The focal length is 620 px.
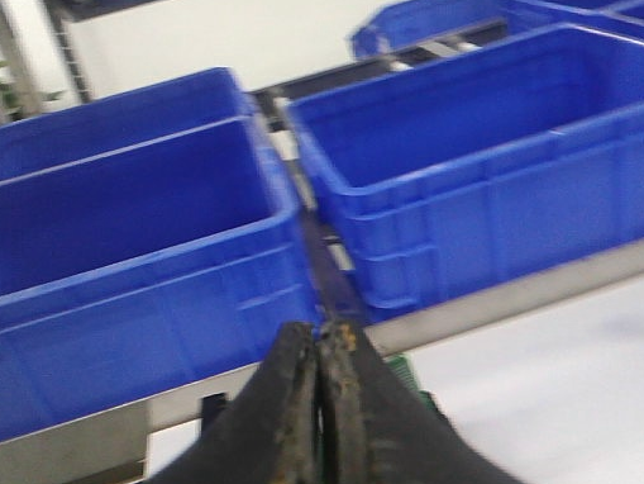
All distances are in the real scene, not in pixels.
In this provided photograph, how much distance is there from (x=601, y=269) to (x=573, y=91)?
343 millimetres

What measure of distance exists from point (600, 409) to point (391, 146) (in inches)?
18.74

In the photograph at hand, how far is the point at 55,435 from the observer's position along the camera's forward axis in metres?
0.594

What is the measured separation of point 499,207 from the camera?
1.979 ft

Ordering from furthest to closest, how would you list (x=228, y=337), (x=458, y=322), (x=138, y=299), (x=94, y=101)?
(x=94, y=101), (x=458, y=322), (x=228, y=337), (x=138, y=299)

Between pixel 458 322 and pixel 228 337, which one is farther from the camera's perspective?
pixel 458 322

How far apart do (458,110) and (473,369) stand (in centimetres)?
42.5

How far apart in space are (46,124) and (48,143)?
0.109ft

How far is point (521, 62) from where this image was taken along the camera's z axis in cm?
86.9

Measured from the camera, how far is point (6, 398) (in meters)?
0.578

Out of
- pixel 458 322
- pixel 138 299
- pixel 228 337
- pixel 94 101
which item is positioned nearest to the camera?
pixel 138 299

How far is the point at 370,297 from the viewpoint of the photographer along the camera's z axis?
25.20 inches

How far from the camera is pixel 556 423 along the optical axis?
1.629ft

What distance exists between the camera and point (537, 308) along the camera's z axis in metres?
0.650

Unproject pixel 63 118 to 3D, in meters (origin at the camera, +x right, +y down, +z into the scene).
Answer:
(-0.448, -0.214, 1.073)

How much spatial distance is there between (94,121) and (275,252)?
66.3 cm

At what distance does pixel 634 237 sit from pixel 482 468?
26.20 inches

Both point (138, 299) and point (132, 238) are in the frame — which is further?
point (132, 238)

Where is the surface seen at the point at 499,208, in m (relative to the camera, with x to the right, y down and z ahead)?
(0.172, -0.033, 0.604)

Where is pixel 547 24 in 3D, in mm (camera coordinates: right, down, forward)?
(367, -354, 1011)

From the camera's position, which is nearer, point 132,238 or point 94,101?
point 132,238

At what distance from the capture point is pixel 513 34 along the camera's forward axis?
1.130 meters

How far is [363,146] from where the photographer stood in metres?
0.866
